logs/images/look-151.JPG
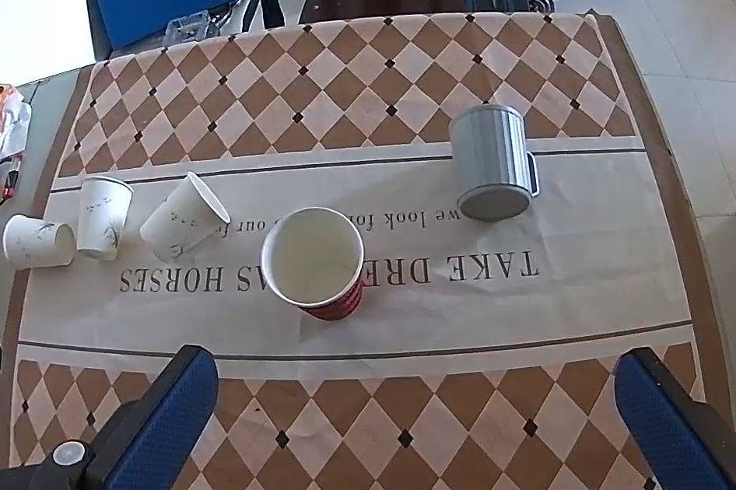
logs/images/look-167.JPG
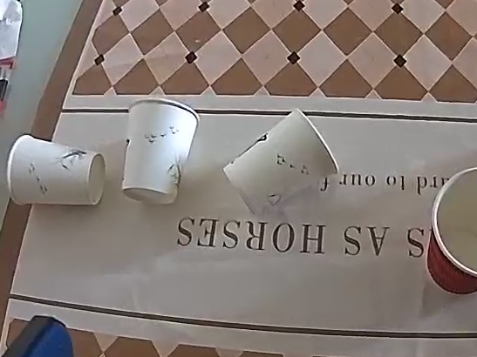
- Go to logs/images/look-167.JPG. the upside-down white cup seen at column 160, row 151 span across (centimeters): 6.3
